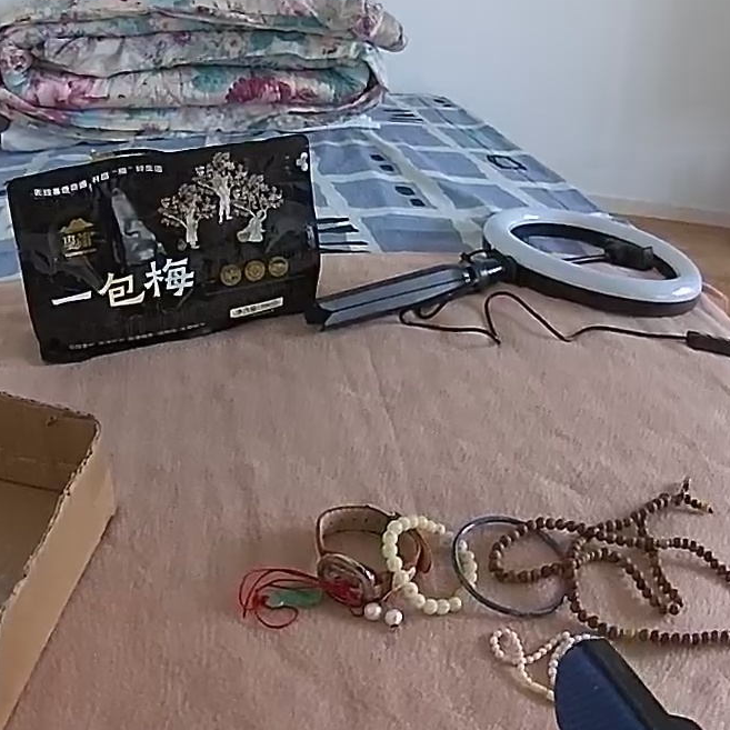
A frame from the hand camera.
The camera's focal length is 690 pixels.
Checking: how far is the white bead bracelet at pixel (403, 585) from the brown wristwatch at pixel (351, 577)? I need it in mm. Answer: ~26mm
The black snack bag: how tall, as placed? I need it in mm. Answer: ~134mm
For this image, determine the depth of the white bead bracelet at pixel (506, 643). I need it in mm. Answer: ~316mm
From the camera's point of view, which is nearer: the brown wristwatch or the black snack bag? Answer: The brown wristwatch
